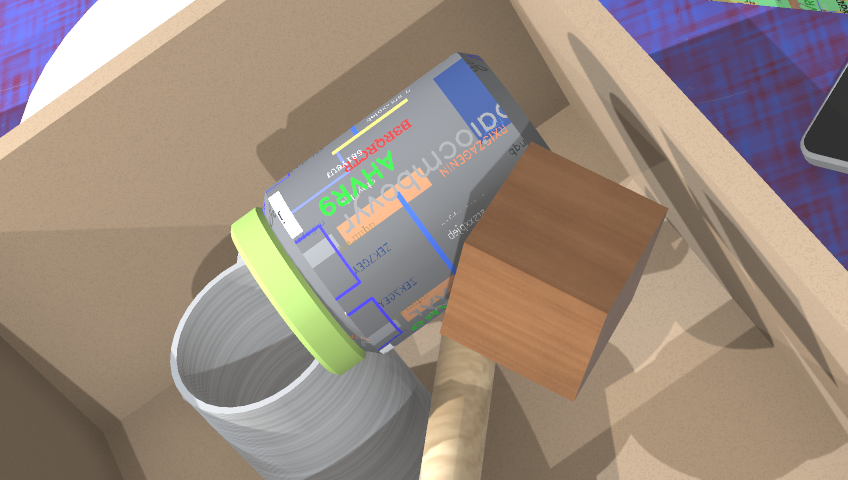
The cube at (551,270) is less than 0.3 meters from camera, true? Format: JSON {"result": false}
The jar at (385,213) is less than 1 meter from camera, true? Format: JSON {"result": true}
The point at (822,474) is less than 0.3 meters from camera, true? Format: JSON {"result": false}
The point at (610,151) is less than 2 meters from camera, true? Format: JSON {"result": true}
The mug at (308,414) is less than 1 meter from camera, true? Format: JSON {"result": true}
The point at (519,458) is less than 2 meters from camera, true? Format: JSON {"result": true}
